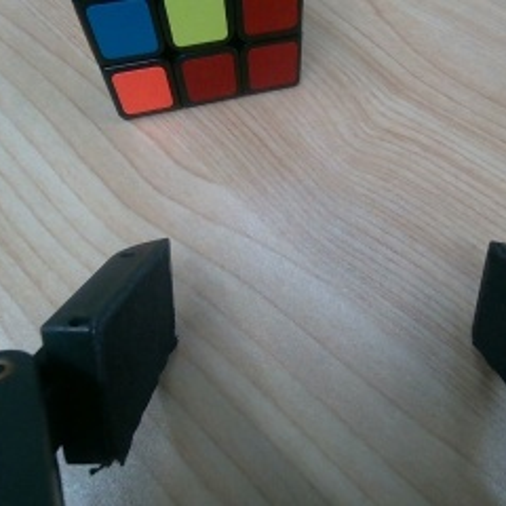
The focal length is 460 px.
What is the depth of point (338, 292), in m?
0.11
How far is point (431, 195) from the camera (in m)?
0.12
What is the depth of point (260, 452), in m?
0.09
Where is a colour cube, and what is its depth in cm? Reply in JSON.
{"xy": [188, 53], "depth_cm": 12.0}
